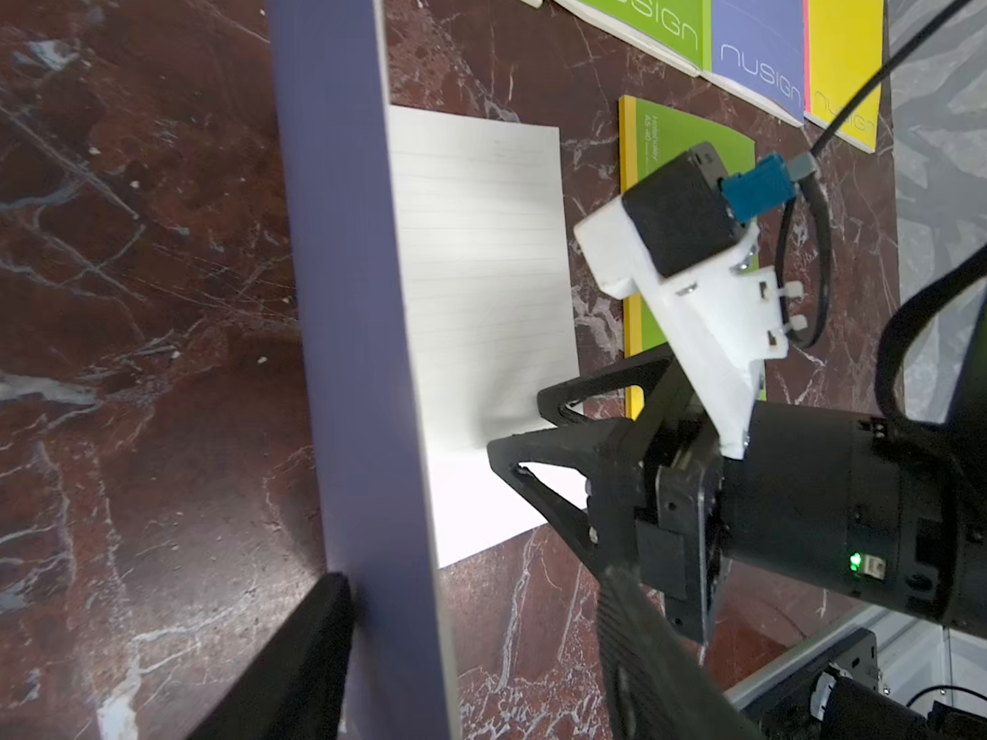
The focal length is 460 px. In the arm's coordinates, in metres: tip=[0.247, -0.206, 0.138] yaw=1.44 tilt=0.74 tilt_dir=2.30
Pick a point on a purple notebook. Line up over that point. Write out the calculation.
Purple notebook: at (756, 50)
Going straight down, the gripper lands at: (329, 475)
Error right in the image ≈ 0.330 m
Error up in the image ≈ 0.284 m
Image right, in the arm's axes = (cos(yaw), sin(yaw)) = (cos(1.44), sin(1.44)) = (0.130, 0.991)
Image up, in the arm's axes = (-sin(yaw), cos(yaw)) = (-0.991, 0.130)
Move = error right * image right + error up * image up = 0.330 * (0.130, 0.991) + 0.284 * (-0.991, 0.130) = (-0.239, 0.364) m
New position = tip + move = (0.247, -0.206) + (-0.239, 0.364) = (0.008, 0.158) m
Length of the move = sqrt((-0.239)^2 + 0.364^2) = 0.435 m
Already lined up (within 0.02 m)? 0.435 >= 0.02, so no
